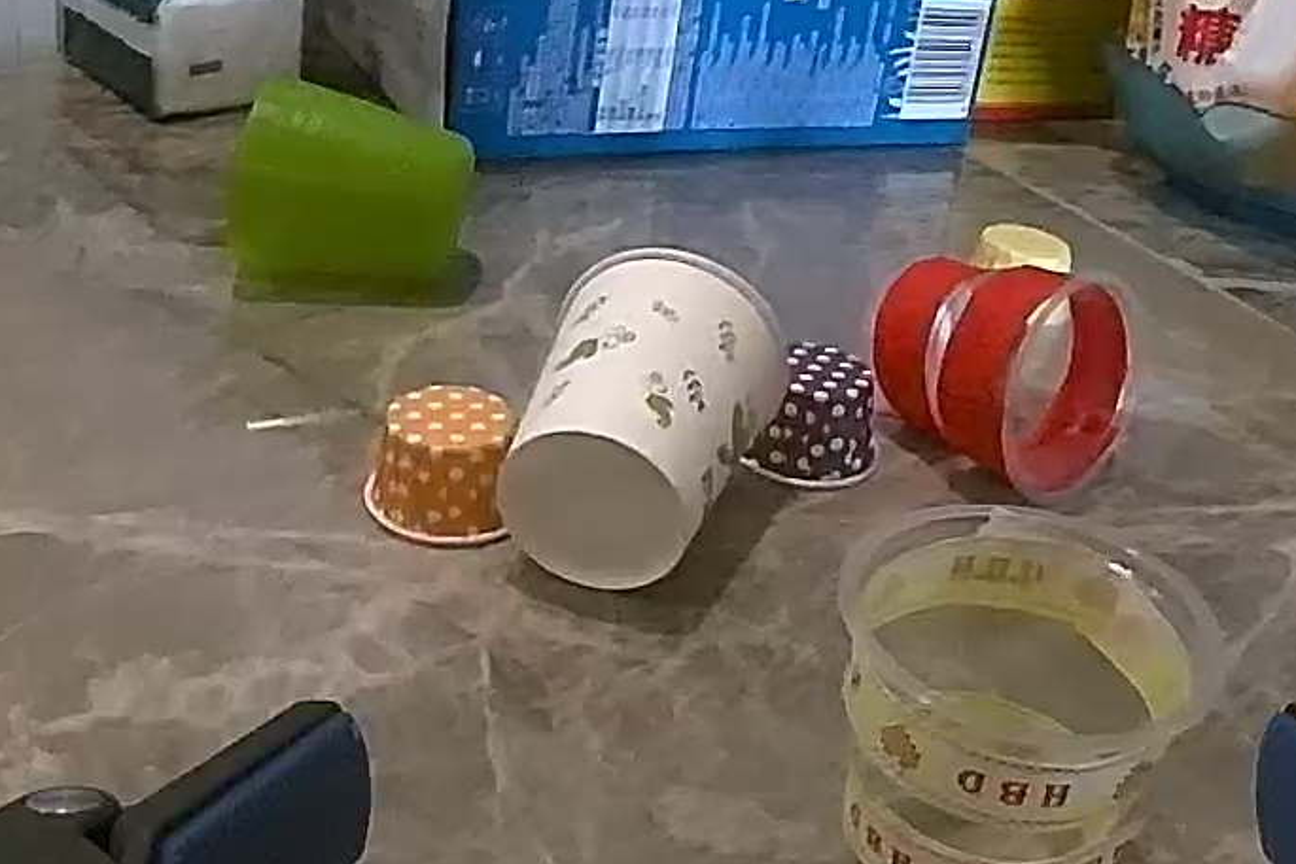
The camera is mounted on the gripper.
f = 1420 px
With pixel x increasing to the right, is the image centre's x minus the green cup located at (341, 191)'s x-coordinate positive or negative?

Positive.

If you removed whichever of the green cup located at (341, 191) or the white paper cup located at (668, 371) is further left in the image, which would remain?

The white paper cup.

